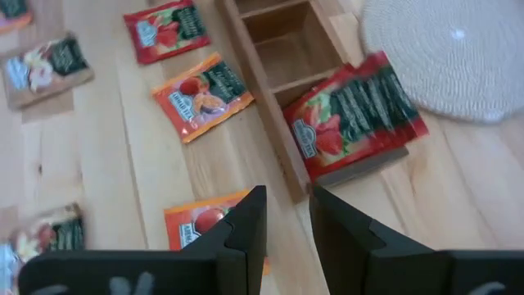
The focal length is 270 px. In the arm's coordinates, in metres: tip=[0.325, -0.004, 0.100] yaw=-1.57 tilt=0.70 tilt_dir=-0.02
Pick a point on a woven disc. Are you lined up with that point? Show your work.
Woven disc: pixel (450, 41)
Spot straight below the gripper: (272, 218)
Gap right in the image ≈ 0.186 m
Gap up in the image ≈ 0.180 m
Image right, in the arm's axes = (cos(yaw), sin(yaw)) = (cos(-1.57), sin(-1.57)) = (0.001, -1.000)
Image up, in the arm's axes = (-sin(yaw), cos(yaw)) = (1.000, 0.001)
Move = gap right × image right + gap up × image up = 0.186 × (0.001, -1.000) + 0.180 × (1.000, 0.001) = (0.180, -0.186) m
New position = tip + move = (0.325, -0.004) + (0.180, -0.186) = (0.505, -0.190) m
Length of the move = √(0.180² + (-0.186)²) = 0.259 m
Lined up (within 0.02 m)? 0.259 ≥ 0.02, so no
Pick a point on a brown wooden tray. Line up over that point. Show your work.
Brown wooden tray: pixel (288, 48)
Spot straight below the gripper: (272, 218)
Gap right in the image ≈ 0.016 m
Gap up in the image ≈ 0.164 m
Image right, in the arm's axes = (cos(yaw), sin(yaw)) = (cos(-1.57), sin(-1.57)) = (0.001, -1.000)
Image up, in the arm's axes = (-sin(yaw), cos(yaw)) = (1.000, 0.001)
Move = gap right × image right + gap up × image up = 0.016 × (0.001, -1.000) + 0.164 × (1.000, 0.001) = (0.164, -0.016) m
New position = tip + move = (0.325, -0.004) + (0.164, -0.016) = (0.489, -0.020) m
Length of the move = √(0.164² + (-0.016)²) = 0.165 m
Already lined up (within 0.02 m)? 0.165 ≥ 0.02, so no
